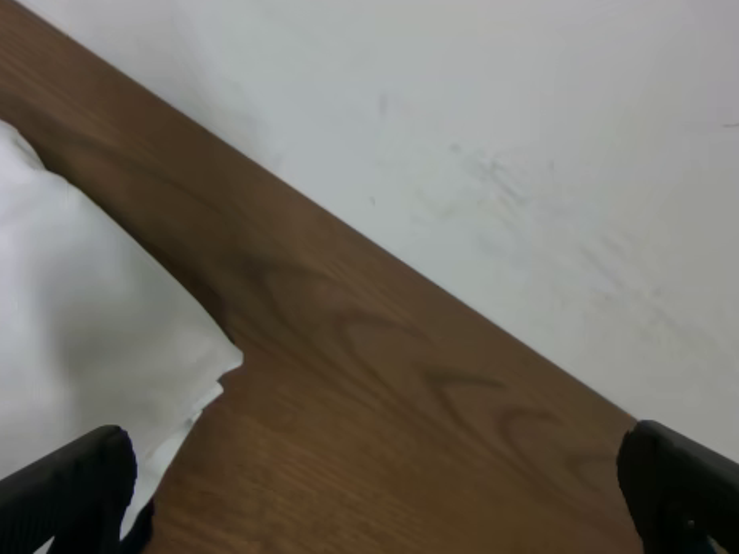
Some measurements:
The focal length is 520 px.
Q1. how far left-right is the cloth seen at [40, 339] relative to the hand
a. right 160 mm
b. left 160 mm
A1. b

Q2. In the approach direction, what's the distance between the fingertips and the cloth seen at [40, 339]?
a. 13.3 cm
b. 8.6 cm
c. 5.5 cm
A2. a

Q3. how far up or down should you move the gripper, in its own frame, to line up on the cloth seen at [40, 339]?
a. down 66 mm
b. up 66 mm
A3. a

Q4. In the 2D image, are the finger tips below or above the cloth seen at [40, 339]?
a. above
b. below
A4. b

